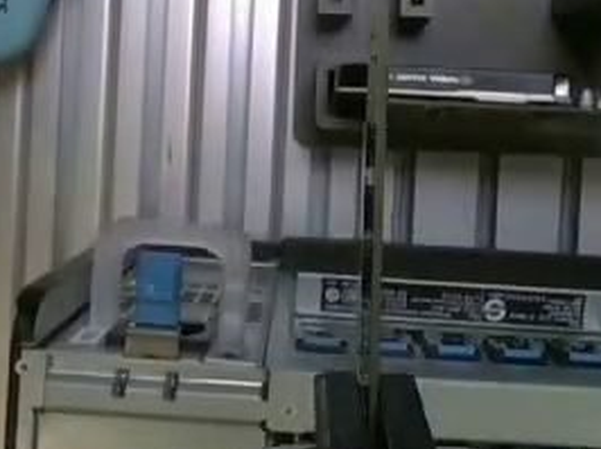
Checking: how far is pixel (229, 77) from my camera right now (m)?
0.41m
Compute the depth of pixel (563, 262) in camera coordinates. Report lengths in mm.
411mm
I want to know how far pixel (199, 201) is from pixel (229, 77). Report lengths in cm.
6cm
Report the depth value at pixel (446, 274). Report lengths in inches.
16in
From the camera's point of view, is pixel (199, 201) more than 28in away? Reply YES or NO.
NO
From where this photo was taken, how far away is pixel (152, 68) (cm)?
41cm
